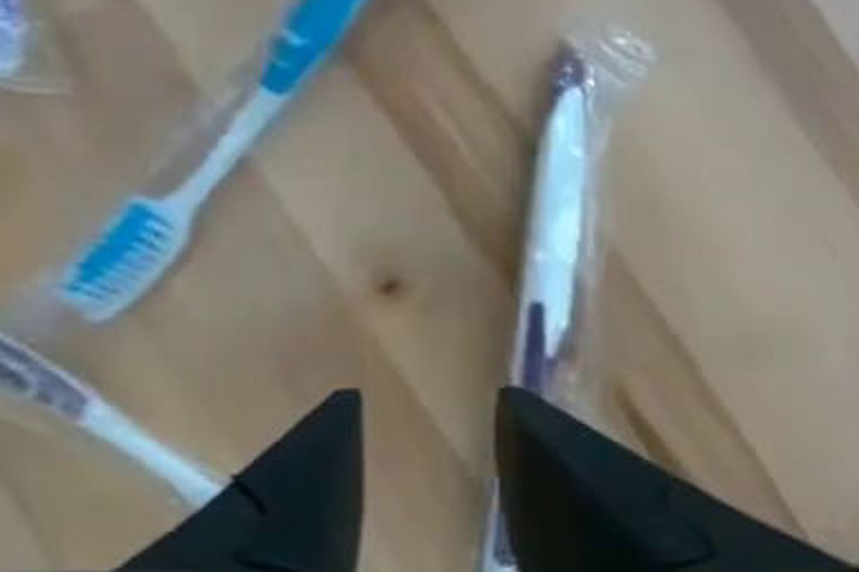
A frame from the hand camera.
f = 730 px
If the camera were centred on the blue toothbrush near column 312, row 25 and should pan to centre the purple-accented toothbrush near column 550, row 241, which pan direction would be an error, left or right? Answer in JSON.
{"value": "left"}
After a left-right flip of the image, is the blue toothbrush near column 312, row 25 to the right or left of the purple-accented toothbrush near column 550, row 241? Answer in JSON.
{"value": "right"}
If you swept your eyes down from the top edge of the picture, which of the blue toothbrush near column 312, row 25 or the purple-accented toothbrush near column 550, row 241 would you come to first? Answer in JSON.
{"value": "the blue toothbrush"}
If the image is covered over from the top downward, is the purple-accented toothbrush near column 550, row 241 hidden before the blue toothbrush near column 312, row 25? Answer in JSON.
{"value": "no"}
